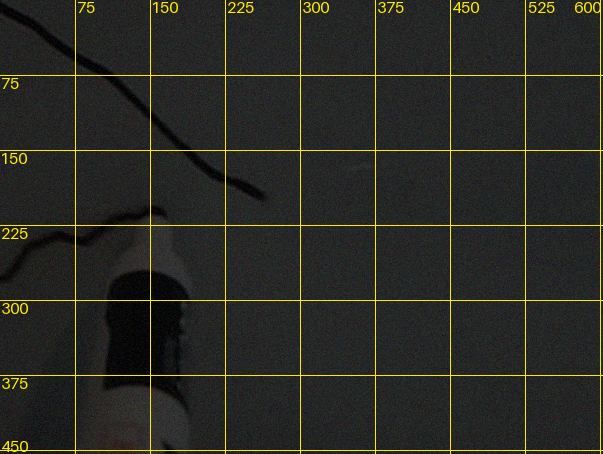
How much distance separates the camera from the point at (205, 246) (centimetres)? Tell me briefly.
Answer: I'd say 18.3 cm.
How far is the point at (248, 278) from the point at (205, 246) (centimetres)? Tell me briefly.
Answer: Estimated: 1.0 cm.
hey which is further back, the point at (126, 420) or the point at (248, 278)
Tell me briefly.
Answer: The point at (248, 278) is the farther one.
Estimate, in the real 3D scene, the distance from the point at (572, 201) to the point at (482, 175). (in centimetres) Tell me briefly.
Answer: Somewhere around 1.4 cm.
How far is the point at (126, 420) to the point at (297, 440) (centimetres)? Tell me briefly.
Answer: approx 8.1 cm
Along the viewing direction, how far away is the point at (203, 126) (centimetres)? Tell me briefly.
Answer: Around 17.5 cm.
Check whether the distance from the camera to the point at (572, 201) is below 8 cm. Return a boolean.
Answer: false
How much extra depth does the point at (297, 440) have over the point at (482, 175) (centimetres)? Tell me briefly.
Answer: I'd say 3.2 cm.
